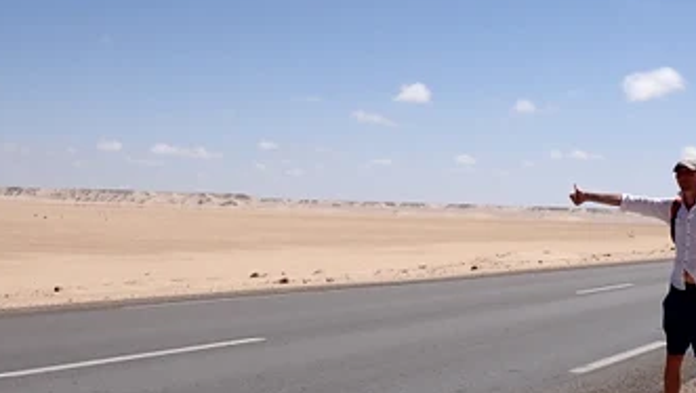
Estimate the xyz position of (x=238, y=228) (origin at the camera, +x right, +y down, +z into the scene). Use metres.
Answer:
(-8.29, 2.48, 75.18)

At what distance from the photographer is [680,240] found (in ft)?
19.2

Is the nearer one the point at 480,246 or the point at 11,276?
the point at 11,276

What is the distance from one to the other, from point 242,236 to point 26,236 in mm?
15395

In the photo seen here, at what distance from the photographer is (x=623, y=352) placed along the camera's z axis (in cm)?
1043

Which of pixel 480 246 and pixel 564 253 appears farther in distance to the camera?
pixel 480 246

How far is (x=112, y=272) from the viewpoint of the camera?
2720 centimetres

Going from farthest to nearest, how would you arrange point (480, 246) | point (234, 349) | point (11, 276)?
point (480, 246) > point (11, 276) > point (234, 349)

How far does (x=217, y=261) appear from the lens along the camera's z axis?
110ft

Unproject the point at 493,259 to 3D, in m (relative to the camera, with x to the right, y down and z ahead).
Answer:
(5.67, 2.47, 36.60)

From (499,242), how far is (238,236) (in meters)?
16.6

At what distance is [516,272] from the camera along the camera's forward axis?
25.3 meters

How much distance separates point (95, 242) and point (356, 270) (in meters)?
20.1

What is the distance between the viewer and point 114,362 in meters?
9.65

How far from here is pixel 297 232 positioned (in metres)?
72.0

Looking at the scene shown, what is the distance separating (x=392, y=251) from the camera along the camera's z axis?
46.0m

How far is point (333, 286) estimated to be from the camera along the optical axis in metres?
19.6

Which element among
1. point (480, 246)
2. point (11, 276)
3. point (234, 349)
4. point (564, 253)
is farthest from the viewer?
point (480, 246)

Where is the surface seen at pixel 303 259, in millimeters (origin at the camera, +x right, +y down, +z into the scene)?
(-1598, 2388, 36197)

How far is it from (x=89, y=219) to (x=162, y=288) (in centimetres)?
5992

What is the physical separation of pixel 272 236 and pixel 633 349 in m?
52.6

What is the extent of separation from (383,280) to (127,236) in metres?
33.0
